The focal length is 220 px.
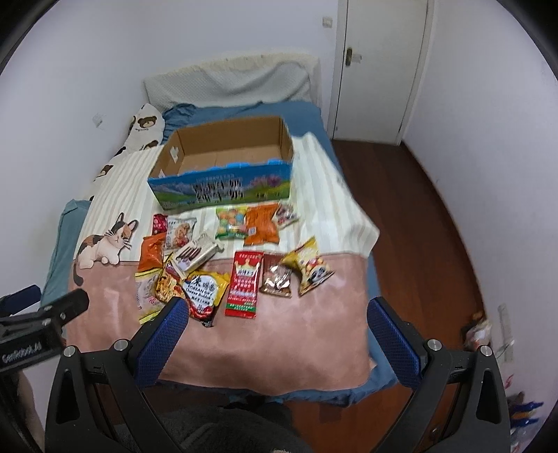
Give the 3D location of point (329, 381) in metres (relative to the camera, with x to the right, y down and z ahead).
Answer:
(0.109, 0.303, 0.370)

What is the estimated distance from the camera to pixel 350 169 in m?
1.757

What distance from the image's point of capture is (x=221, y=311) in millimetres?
399

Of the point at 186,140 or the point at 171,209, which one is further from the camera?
the point at 186,140

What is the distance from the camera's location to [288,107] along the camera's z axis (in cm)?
150.8

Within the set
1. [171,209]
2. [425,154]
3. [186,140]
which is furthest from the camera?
[425,154]

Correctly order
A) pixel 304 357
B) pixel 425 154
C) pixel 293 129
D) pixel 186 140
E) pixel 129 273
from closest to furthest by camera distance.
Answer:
pixel 304 357
pixel 129 273
pixel 186 140
pixel 293 129
pixel 425 154

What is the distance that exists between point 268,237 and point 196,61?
182.4 cm

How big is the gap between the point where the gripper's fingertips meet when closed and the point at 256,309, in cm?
28.5

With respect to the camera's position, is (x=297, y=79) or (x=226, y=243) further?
(x=297, y=79)

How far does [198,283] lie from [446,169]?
6.726 feet

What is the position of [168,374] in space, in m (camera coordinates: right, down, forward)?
(-0.241, 0.307, 0.362)

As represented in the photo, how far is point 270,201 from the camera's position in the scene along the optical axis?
1.691ft

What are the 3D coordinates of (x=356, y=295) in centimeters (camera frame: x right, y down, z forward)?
(16.2, 12.0, 41.0)

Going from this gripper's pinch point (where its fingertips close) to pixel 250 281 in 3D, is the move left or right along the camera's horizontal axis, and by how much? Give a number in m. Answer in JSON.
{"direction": "left", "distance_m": 0.053}

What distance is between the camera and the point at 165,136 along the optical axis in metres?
1.353

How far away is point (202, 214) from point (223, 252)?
0.399 ft

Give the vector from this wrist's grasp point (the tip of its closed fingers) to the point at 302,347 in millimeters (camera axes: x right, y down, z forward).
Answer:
(47, 175, 245)

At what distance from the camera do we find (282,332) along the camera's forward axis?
380 millimetres

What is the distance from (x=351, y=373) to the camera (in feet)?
1.224

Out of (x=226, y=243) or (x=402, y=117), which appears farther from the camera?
(x=402, y=117)

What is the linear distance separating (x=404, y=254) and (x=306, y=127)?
1091 mm

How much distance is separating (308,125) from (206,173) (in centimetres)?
115.2

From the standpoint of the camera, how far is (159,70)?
1252 mm

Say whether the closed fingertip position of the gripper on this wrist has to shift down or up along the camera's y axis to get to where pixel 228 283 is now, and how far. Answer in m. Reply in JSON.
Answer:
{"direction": "down", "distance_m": 0.055}

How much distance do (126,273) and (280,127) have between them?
0.590 m

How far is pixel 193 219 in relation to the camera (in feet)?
1.614
